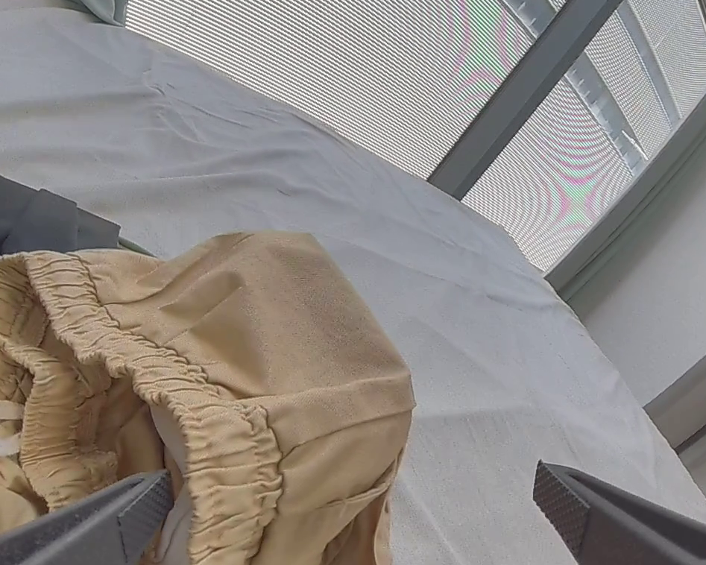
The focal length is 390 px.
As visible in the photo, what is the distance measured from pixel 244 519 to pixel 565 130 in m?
1.791

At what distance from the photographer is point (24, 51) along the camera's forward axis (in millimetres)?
400

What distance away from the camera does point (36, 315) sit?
0.141 metres

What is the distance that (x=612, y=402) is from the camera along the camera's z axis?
82.3 centimetres

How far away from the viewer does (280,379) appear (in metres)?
0.143

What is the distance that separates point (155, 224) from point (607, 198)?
216.3cm

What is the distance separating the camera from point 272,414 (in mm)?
116

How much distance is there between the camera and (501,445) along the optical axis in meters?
0.418

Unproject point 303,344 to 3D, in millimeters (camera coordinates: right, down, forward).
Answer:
(-22, 27, 165)

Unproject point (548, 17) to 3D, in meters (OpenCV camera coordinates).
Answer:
(0.752, -1.013, 1.203)

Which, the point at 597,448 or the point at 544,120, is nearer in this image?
the point at 597,448

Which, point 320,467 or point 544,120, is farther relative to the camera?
point 544,120

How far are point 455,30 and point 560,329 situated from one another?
103.0 centimetres

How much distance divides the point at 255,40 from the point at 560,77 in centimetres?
110.4

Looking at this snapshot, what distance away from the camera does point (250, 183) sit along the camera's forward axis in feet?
1.694

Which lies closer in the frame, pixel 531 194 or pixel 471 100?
pixel 471 100

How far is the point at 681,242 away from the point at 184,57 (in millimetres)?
2288

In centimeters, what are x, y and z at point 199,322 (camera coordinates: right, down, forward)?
(-6.6, 1.7, 15.9)

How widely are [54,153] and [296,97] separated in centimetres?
95.9

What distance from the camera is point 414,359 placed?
0.443m

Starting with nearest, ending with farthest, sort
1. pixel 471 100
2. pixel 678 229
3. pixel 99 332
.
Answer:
pixel 99 332
pixel 471 100
pixel 678 229

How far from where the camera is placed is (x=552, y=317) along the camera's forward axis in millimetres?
1031

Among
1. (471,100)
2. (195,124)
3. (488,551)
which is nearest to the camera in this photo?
(488,551)
